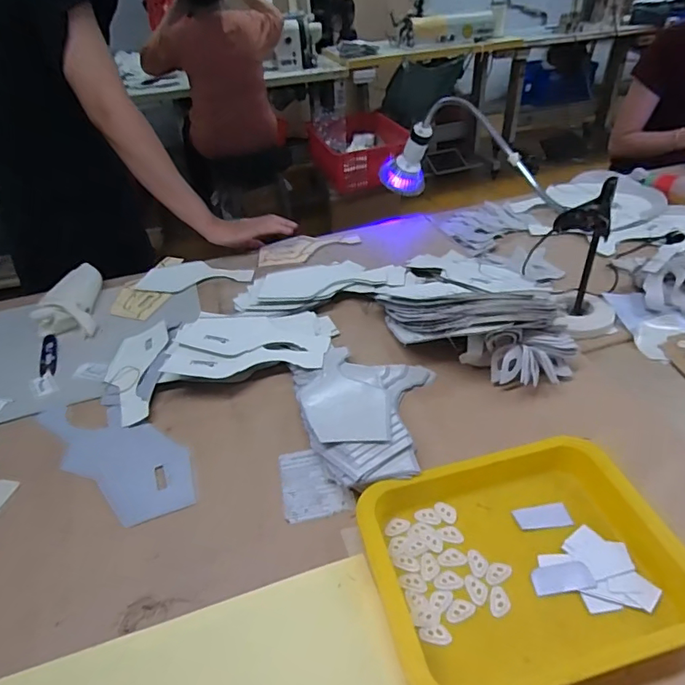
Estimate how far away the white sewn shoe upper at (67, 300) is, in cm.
83.5
